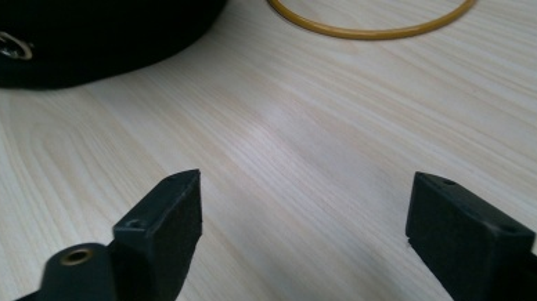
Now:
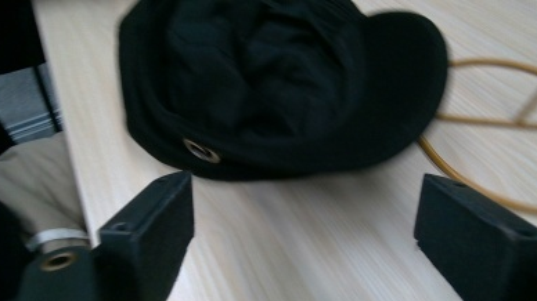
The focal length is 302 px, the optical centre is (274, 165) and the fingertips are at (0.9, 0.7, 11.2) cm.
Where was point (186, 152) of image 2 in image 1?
out of view
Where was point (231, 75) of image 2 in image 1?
out of view
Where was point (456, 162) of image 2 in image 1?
[309, 13]
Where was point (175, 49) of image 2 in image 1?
out of view
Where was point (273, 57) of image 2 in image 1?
out of view
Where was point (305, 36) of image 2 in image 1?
out of view
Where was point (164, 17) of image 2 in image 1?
out of view
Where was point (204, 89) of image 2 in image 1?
out of view
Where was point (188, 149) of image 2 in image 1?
out of view
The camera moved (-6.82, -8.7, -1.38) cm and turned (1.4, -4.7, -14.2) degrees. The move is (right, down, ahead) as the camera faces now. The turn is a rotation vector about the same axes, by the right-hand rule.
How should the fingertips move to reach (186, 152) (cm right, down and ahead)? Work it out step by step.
Same point in image 1: out of view, so can't triangulate
Depth ≈ 21.3 cm
Right of the camera = (x − centre x) × depth / focal length = (186 − 274) × 21.3 / 302 = -6.2 cm
Down from the camera = (y − centre y) × depth / focal length = (152 − 165) × 21.3 / 302 = -0.9 cm
From the fingertips = (right, down, depth) − fingertips = (-6.2, -0.9, 21.3) − (0.9, 0.7, 11.2) = (-7.1, -1.6, 10.1) cm
Between the fingers? no
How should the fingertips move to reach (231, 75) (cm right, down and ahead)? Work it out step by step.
Same point in image 1: out of view, so can't triangulate
Depth ≈ 20.1 cm
Right of the camera = (x − centre x) × depth / focal length = (231 − 274) × 20.1 / 302 = -2.9 cm
Down from the camera = (y − centre y) × depth / focal length = (75 − 165) × 20.1 / 302 = -6.0 cm
From the fingertips = (right, down, depth) − fingertips = (-2.9, -6.0, 20.1) − (0.9, 0.7, 11.2) = (-3.8, -6.7, 8.9) cm
Between the fingers? no
